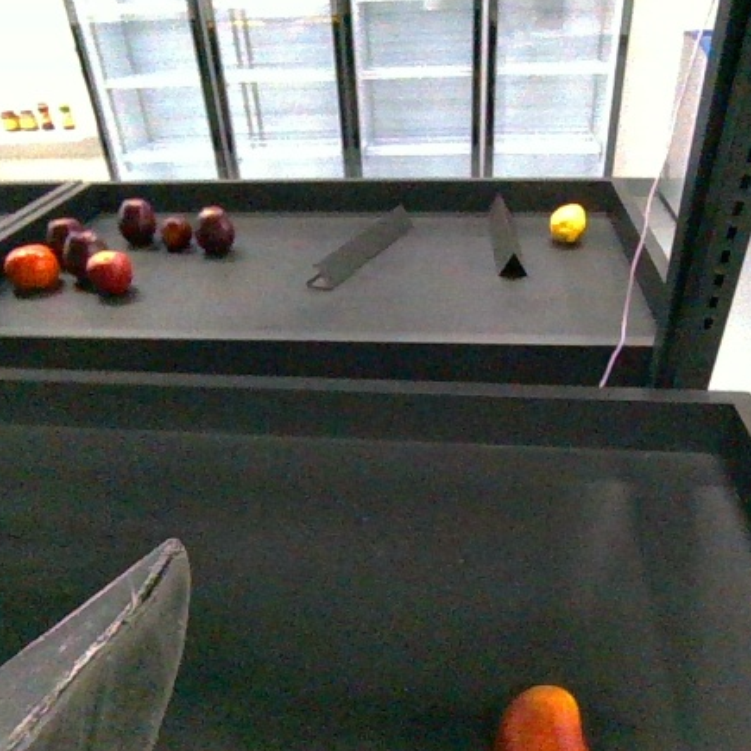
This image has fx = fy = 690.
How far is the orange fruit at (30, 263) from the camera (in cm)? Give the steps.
Physical size ≈ 8.2 cm
Endpoints: (29, 246), (34, 291)
Size in pixels = √((34 − 29)² + (291 − 246)²) = 45 px
Distance = focal length × physical size ÷ size in pixels = 690 × 8.2 ÷ 45 = 125.7 cm
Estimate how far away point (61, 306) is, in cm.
115.6
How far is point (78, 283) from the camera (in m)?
1.23
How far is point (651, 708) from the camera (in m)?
0.52
